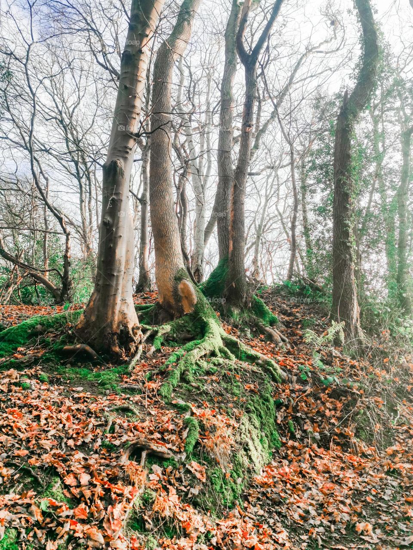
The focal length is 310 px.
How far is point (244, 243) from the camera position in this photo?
7988 mm

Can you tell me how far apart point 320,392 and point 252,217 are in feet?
57.6

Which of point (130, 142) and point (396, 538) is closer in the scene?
point (396, 538)

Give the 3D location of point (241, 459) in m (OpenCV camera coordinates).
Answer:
(0.46, 2.41, 4.04)

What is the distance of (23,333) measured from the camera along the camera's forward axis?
200 inches

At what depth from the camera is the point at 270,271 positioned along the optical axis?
776 inches

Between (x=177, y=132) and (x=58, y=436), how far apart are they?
24.5ft

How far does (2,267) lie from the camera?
1074 cm

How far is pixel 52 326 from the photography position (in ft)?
17.6

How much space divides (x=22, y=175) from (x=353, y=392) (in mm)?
16794

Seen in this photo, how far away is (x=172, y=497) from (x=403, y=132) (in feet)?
45.9

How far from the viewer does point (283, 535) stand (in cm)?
330

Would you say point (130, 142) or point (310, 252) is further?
point (310, 252)

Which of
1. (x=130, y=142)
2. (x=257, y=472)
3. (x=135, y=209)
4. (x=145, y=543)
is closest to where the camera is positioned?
(x=145, y=543)

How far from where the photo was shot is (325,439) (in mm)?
5105

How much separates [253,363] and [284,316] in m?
3.02

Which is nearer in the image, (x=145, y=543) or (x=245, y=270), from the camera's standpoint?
(x=145, y=543)

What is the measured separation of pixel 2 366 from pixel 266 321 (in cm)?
554

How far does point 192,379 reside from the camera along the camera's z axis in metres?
4.91

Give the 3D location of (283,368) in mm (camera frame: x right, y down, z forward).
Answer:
(1531, 1857, 6172)

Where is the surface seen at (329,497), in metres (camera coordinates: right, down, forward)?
(1.57, 2.83, 3.93)

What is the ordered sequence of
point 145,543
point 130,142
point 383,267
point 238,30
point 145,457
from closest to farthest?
1. point 145,543
2. point 145,457
3. point 130,142
4. point 238,30
5. point 383,267

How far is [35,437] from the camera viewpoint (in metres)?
3.08
